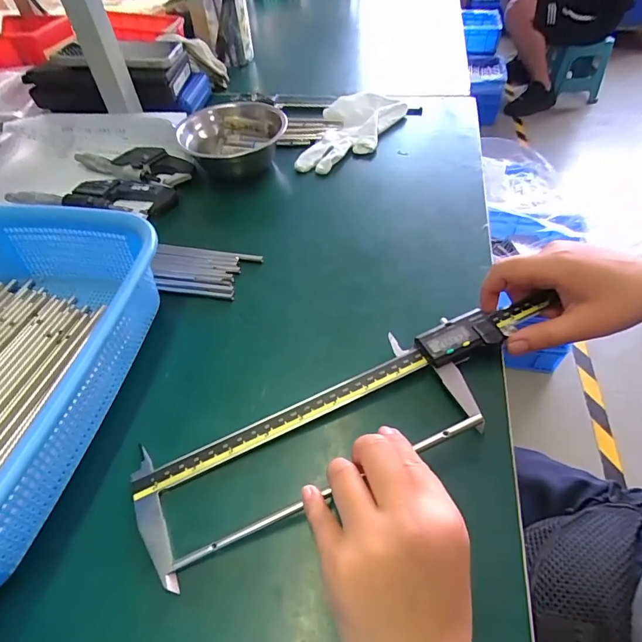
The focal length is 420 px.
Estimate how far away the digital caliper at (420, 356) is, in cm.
28.5
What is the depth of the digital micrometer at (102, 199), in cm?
46.7
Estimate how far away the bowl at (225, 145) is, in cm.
50.6
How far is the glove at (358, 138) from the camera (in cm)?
52.7
